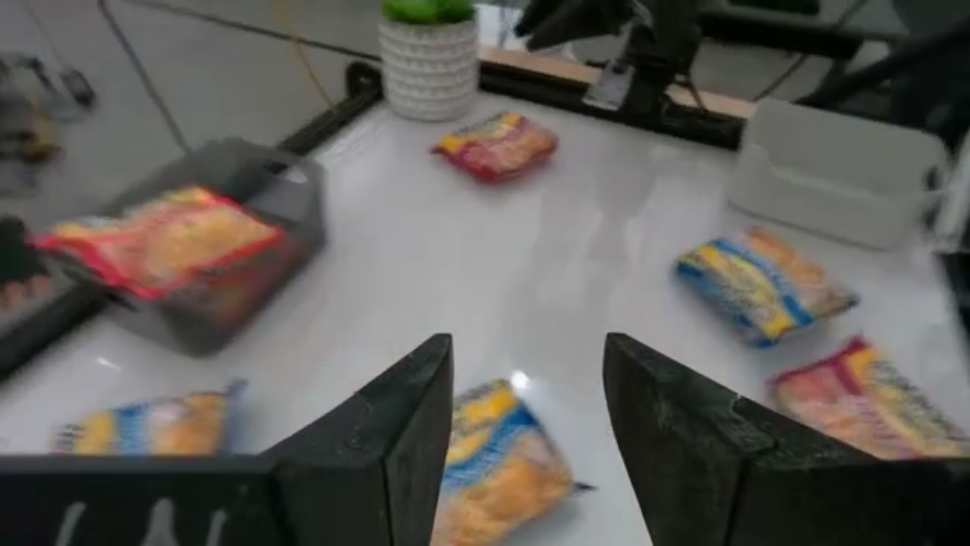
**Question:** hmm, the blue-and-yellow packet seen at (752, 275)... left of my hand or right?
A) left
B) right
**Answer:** B

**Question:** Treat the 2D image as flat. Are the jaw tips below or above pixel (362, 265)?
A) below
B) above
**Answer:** A

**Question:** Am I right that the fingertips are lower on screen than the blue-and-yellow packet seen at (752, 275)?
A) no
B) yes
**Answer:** B

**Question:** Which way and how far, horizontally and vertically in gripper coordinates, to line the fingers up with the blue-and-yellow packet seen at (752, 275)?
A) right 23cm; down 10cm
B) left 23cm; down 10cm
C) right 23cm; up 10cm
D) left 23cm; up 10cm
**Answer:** A

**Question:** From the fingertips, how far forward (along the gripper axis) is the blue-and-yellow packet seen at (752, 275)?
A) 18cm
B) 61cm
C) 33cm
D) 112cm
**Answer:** C

